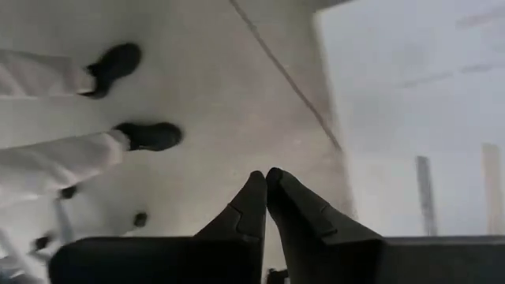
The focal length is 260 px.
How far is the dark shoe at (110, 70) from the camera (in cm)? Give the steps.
True size: about 9.3 cm
Edge pixels: (100, 59), (117, 78)
Size in the image = sqrt((117 - 100)^2 + (78 - 59)^2) = 25 px
Depth = focal length * true size / size in the image = 260 * 9.3 / 25 = 96.7 cm
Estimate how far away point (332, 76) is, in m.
0.148
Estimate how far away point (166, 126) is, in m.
1.053
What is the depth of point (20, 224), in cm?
137.1
